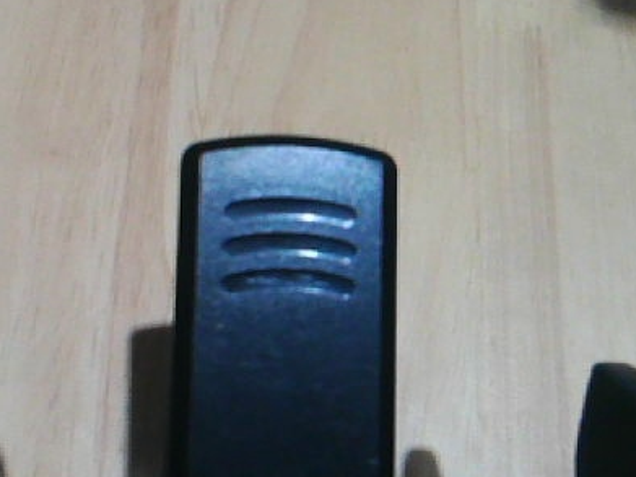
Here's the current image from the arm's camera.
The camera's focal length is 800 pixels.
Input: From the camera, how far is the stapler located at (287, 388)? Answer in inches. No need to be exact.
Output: About 4 in.
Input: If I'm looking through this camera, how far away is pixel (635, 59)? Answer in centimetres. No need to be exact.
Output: About 25 cm.
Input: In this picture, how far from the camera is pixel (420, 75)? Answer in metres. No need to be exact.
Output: About 0.24 m.
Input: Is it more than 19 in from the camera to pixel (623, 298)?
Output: No.
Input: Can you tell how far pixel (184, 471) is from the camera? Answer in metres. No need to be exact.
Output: About 0.11 m.
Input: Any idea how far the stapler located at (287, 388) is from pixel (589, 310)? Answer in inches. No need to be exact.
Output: About 5 in.
